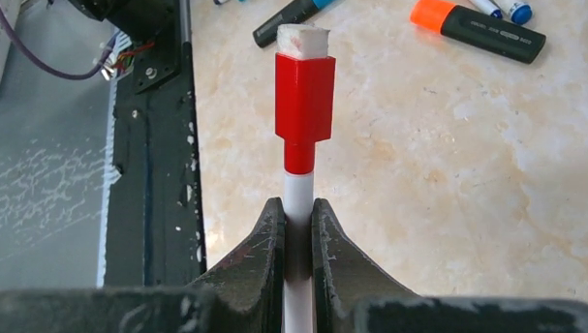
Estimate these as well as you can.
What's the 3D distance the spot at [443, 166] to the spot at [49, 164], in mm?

Approximately 496 mm.

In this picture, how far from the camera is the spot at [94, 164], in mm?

Approximately 505 mm.

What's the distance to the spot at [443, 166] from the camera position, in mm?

Approximately 299 mm.

